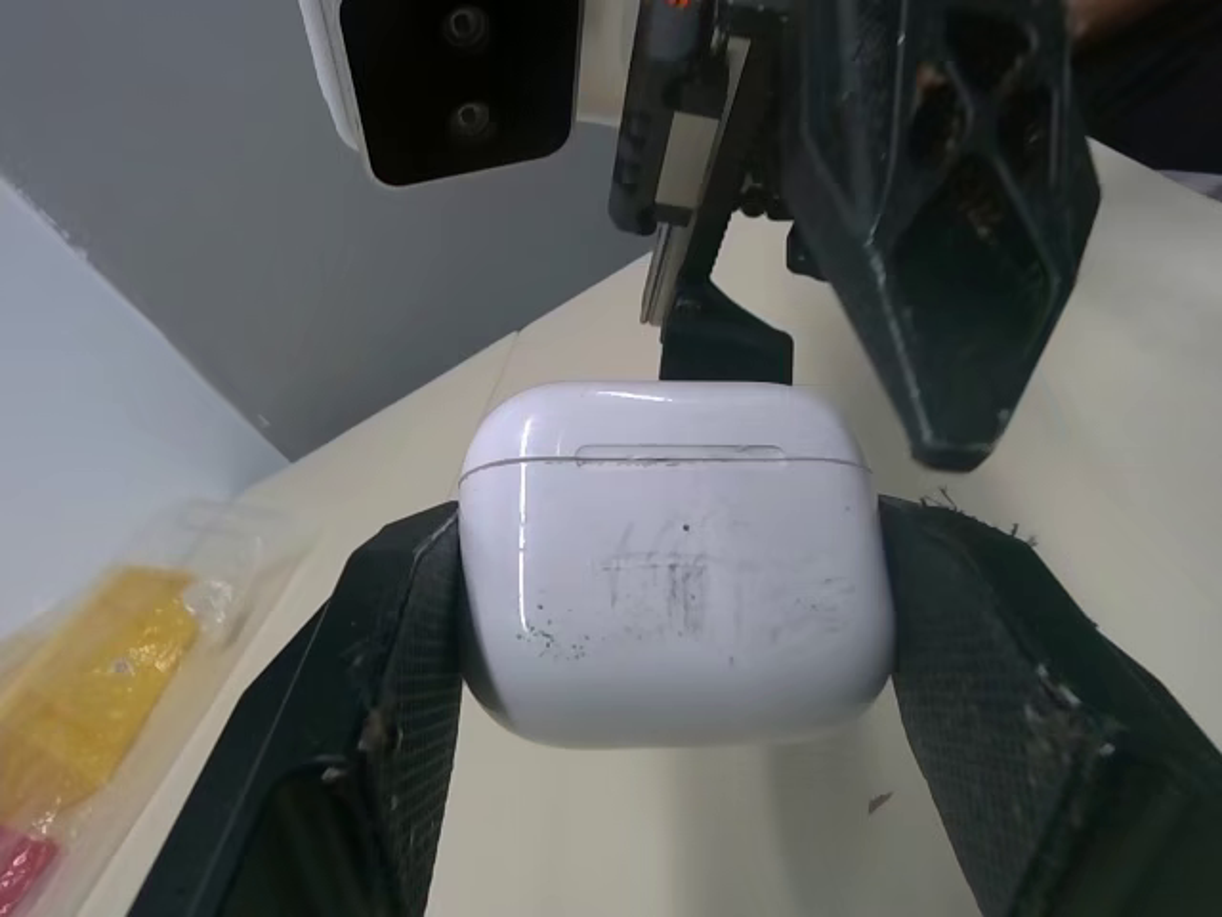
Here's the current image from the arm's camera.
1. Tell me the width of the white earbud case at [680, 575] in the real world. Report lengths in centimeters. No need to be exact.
around 5 cm
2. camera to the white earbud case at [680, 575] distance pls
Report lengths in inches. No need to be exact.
around 3 in
